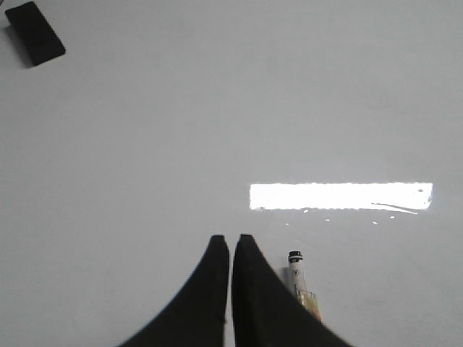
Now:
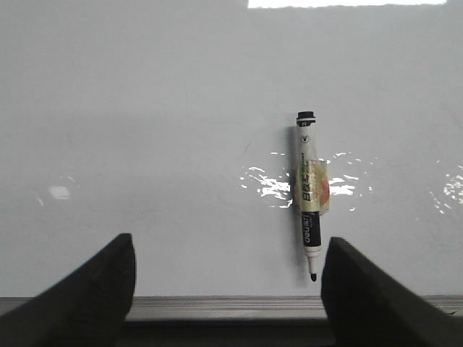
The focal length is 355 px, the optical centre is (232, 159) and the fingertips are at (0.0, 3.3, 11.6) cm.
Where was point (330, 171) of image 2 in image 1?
[319, 304]
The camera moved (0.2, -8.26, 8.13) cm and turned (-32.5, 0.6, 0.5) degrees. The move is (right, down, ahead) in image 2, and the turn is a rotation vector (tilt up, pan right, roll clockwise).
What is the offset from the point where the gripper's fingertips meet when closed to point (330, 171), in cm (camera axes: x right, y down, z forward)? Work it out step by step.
Match in image 1: (319, 304)
Lens distortion: small
Corrected for the turn = (319, 304) rotated by (32.5, -0.6, -0.5) degrees = (310, 94)
Parallax in y = 94 - 171 = -77 px
Pixels from centre = 94 - 159 = -65 px
Depth = (focal length × move down - pixels from centre × move ahead) / parallax = (355 × (-8.26) - (-65) × 8.13) / (-77) = (-2932.3 - (-528.45)) / (-77) = -2403.85 / (-77) = 31.2 cm
Right of the camera = (x - centre x) × depth / focal length = (330 - 232) × 31.2 / 355 = 8.6 cm
Down from the camera = (y - centre y) × depth / focal length = (171 - 159) × 31.2 / 355 = 1.1 cm
Offset = (right, down, depth) - fingertips = (8.6, 1.1, 31.2) - (0.0, 3.3, 11.6) = (8.6, -2.2, 19.6) cm
Would the fingertips close on that exact spot? no
